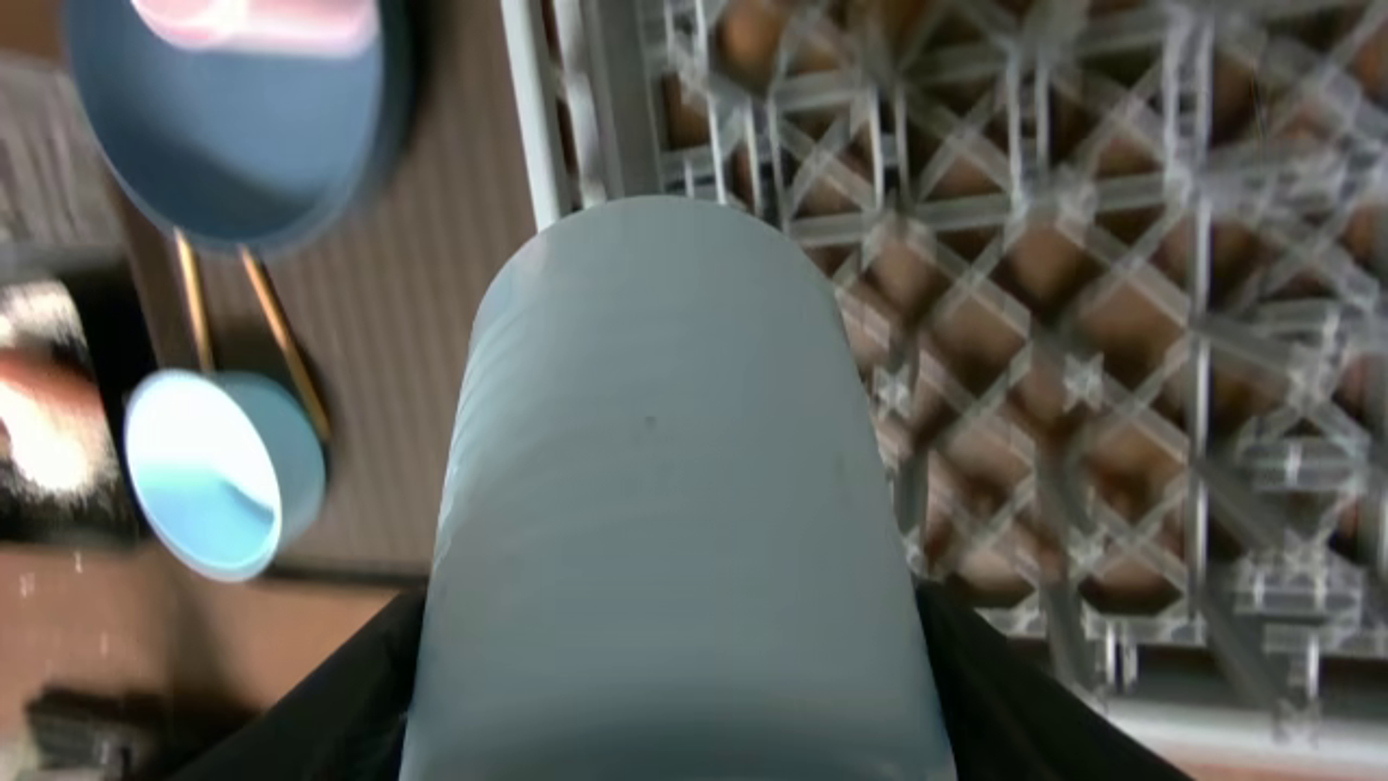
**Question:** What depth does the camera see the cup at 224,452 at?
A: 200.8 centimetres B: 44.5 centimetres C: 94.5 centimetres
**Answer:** B

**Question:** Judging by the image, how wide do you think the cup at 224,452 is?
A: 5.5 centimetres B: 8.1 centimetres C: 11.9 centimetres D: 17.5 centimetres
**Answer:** C

